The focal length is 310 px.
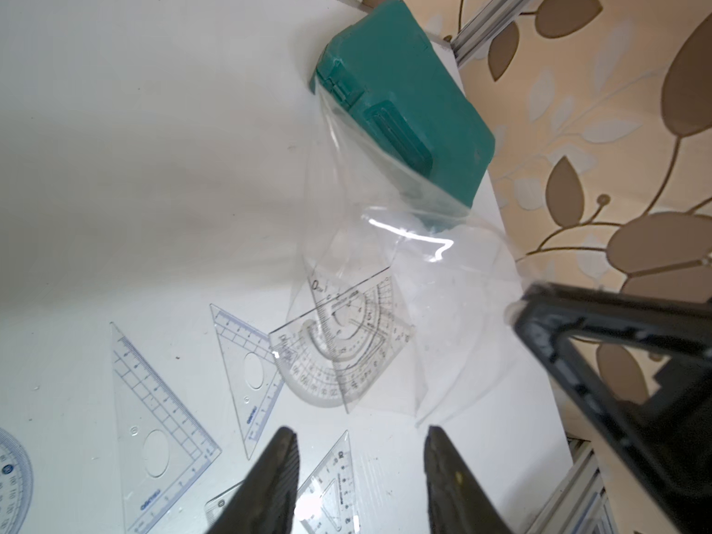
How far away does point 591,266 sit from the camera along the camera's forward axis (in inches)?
19.75

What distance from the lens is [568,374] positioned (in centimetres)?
10.6

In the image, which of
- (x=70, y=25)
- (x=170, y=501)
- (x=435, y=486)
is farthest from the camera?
(x=70, y=25)

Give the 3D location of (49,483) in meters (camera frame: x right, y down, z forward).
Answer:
(-0.180, 0.119, 0.183)

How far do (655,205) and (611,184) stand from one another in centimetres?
6.2

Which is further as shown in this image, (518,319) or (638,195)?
(638,195)

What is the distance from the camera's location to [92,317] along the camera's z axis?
0.690ft

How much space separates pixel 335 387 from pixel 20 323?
0.224 metres

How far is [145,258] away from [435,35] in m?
0.612

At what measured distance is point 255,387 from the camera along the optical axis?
0.837 ft

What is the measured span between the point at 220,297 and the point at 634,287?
574 millimetres

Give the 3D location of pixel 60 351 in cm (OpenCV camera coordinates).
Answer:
(-18.7, 5.0, 19.8)

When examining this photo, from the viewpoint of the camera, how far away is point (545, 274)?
55.9cm

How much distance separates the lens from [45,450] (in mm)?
185

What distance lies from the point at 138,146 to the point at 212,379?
0.599ft

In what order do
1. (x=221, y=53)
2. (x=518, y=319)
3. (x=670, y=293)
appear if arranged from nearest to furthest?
(x=518, y=319), (x=221, y=53), (x=670, y=293)

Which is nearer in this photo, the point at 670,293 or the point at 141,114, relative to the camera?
the point at 141,114

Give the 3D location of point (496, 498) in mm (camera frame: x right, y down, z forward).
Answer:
(174, 268, 376)

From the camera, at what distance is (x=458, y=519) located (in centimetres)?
6.3

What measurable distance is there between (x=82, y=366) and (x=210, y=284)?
0.091 meters

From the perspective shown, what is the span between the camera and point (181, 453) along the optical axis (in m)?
0.220

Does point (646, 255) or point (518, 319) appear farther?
point (646, 255)

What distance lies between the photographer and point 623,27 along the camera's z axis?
43.3 cm
